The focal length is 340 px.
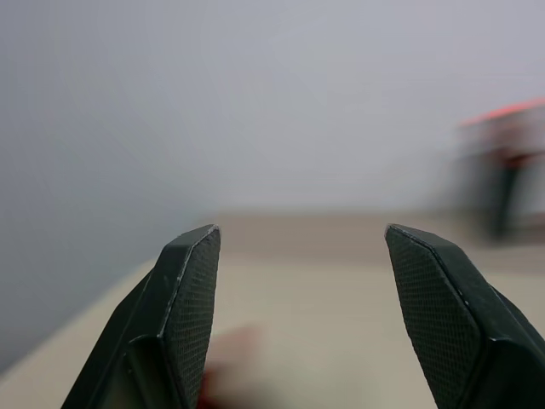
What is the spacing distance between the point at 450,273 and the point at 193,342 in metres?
0.055

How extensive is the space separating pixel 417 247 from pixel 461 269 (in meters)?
0.013

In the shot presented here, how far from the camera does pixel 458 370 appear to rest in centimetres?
6.3

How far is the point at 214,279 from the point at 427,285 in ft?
0.178

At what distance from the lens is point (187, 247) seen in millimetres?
75

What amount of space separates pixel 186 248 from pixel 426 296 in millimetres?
55

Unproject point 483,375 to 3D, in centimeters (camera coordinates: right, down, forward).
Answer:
(3.7, 3.0, 5.8)

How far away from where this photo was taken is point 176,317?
6.3 centimetres

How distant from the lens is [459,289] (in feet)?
0.211

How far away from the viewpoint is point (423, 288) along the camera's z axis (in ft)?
0.253

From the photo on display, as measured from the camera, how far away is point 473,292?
0.064 metres

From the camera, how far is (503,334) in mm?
57

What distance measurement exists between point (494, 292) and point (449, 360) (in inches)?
0.63

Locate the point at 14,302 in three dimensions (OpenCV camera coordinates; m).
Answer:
(-0.655, 0.246, 0.843)

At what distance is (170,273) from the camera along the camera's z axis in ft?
0.223

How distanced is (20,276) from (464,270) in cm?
101.2

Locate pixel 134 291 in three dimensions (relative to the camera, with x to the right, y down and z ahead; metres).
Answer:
(-0.028, 0.017, 0.067)

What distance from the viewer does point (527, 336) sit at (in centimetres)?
5.7
